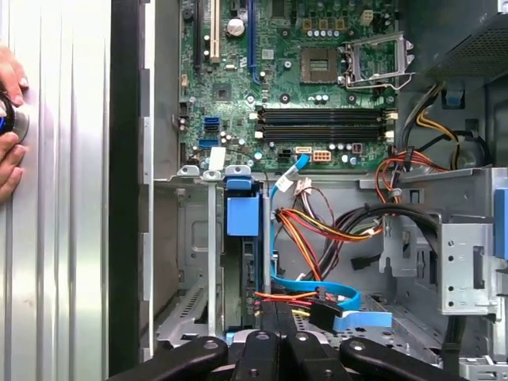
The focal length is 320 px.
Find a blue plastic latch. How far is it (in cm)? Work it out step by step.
Location: (242, 208)
Opposite edges: (243, 197), (243, 236)
Size in the image = 236 - 197 = 39 px
Real size: about 2.7 cm
Depth = focal length * real size / size in the image = 320 * 2.7 / 39 = 22.2 cm
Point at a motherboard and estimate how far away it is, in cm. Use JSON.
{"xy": [267, 95], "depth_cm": 35.7}
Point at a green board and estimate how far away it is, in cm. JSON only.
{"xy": [221, 90], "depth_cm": 35.7}
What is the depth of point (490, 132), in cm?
35.1
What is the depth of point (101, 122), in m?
0.381
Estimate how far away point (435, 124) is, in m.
0.303
